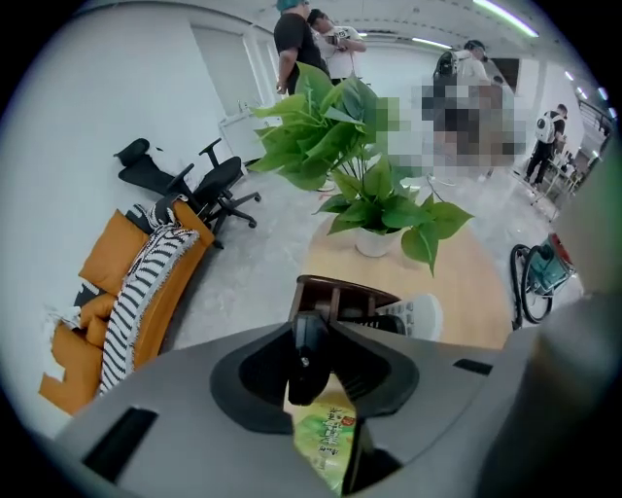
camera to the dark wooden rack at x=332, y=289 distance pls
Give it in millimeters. approx. 173 mm
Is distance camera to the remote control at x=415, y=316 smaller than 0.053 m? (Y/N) N
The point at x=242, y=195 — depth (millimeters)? approx. 1566 mm
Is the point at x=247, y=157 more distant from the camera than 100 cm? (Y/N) Y
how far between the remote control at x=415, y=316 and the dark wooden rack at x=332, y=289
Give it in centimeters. approx. 9.9 cm
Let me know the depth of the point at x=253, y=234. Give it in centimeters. approx. 112.9 cm
